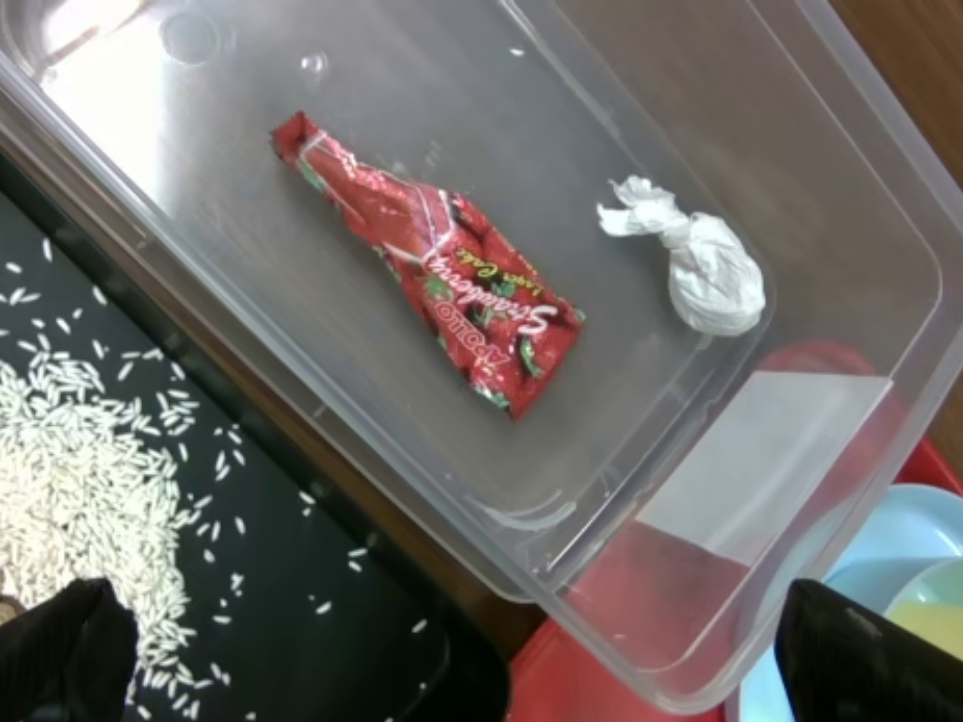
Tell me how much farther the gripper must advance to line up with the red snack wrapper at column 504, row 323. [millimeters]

Around 172 millimeters to go.

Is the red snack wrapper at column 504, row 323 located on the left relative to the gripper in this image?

No

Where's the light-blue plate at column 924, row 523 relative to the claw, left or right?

Right!

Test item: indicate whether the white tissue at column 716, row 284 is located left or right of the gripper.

Pretty sure it's right.

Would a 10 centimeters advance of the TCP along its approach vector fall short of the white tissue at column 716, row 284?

Yes

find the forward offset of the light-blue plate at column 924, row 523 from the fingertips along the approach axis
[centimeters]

I'd say 19.2 centimeters.

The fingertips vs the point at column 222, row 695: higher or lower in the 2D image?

In the 2D image, the fingertips appear higher than the point at column 222, row 695.

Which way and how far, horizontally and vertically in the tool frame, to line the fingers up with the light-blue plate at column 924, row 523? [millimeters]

In the end effector's frame, pointing the fingers straight at the light-blue plate at column 924, row 523 calls for a shift of 230 millimeters to the right and 136 millimeters down.

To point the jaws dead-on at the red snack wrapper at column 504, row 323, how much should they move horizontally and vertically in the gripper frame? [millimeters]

Go 19 millimeters to the right and 24 millimeters down.

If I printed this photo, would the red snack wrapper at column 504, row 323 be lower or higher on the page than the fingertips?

The red snack wrapper at column 504, row 323 is higher in the photo.

